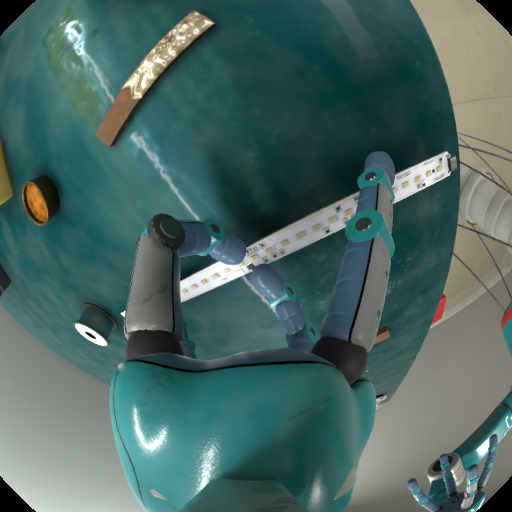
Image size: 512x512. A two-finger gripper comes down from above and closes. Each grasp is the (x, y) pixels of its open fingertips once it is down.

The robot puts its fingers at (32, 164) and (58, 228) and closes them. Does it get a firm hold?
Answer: Yes

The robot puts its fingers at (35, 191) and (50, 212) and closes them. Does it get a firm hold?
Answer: No

